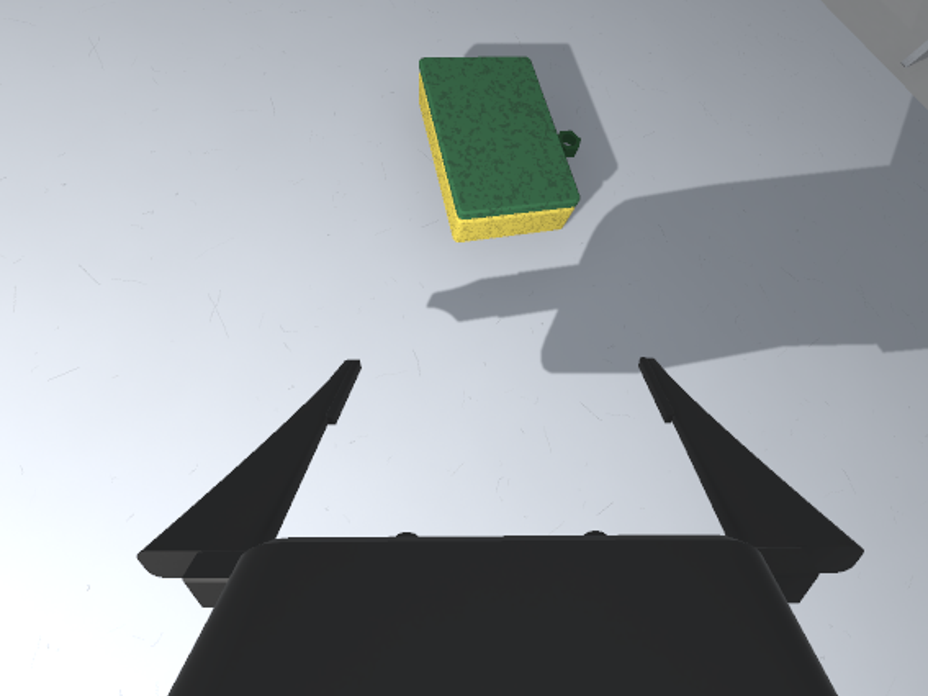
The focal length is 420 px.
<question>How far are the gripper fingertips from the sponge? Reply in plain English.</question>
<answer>Measured from the fingertips, the sponge is 4.1 in away.</answer>
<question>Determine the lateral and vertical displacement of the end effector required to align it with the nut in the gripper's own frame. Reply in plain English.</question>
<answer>Relative to where the gripper currently aims, the nut lies 1.6 in to the right and 2.1 in up.</answer>
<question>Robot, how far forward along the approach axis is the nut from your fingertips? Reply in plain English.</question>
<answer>The fingertips would draw even with the nut after a forward move of 5.3 in.</answer>
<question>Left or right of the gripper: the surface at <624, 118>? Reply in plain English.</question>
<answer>Relative to my fingers, the surface at <624, 118> is on my right.</answer>
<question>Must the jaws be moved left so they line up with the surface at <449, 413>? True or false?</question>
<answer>true</answer>
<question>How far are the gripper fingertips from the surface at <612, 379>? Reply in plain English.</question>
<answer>The distance separating the surface at <612, 379> from the fingertips is 2.8 in.</answer>
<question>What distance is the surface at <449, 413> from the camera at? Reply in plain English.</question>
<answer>Looking through the camera, the surface at <449, 413> is about 6.9 in away.</answer>
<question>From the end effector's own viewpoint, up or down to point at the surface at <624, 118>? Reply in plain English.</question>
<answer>Seen from the hand camera, aiming at the surface at <624, 118> calls for a shift up.</answer>
